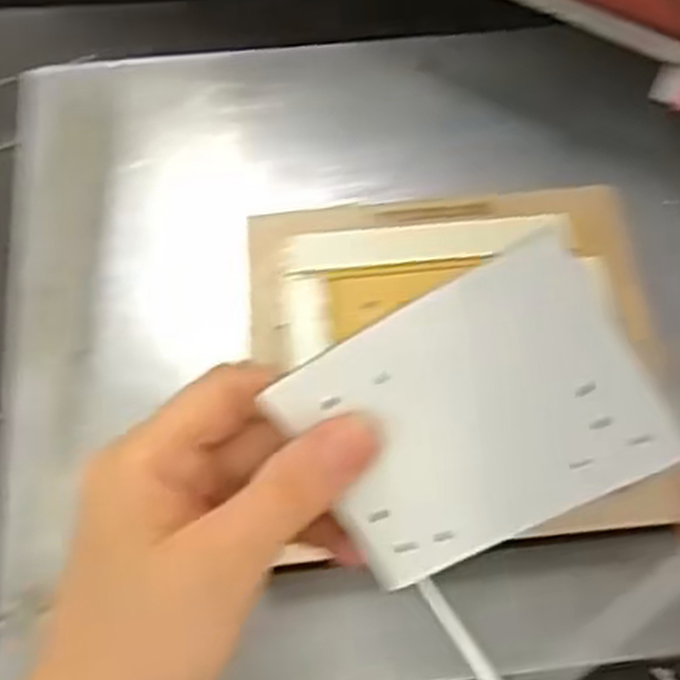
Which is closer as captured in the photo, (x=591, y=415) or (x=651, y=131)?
(x=591, y=415)

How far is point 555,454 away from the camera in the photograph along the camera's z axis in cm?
28.3

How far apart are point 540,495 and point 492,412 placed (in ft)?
0.092

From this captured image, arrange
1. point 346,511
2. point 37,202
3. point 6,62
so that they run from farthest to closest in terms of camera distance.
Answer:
point 6,62 → point 37,202 → point 346,511

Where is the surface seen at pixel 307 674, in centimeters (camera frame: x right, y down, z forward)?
(-1.2, 12.9, 39.9)

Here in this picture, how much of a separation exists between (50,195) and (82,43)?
0.135 meters

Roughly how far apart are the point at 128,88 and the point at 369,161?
0.427ft

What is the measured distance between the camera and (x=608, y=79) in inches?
19.27

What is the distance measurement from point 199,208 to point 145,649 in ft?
0.882

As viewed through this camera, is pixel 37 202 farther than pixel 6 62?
No

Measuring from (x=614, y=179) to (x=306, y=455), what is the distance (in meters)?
0.268

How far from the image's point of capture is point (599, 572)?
0.352m

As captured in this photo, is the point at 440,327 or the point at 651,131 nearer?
the point at 440,327

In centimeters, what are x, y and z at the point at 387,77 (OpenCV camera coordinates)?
(2.6, -14.1, 51.5)

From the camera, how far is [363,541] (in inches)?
12.11

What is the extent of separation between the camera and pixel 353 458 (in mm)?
293

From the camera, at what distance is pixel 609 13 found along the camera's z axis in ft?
1.408

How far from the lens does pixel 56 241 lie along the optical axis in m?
0.464

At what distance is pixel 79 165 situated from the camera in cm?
48.0

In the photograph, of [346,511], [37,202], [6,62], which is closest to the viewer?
[346,511]

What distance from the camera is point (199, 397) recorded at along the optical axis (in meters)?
0.291

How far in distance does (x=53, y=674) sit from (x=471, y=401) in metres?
0.137

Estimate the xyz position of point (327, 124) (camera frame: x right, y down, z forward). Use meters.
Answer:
(-0.007, -0.115, 0.512)
